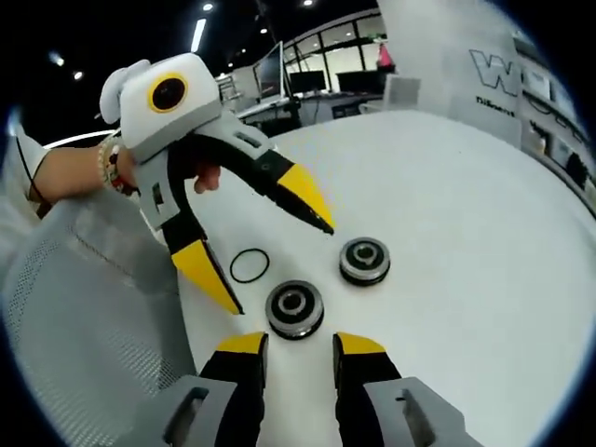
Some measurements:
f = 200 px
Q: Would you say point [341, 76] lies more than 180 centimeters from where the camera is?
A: yes
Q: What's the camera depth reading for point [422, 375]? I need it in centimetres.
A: 9 centimeters
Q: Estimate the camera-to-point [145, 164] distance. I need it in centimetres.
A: 10 centimeters
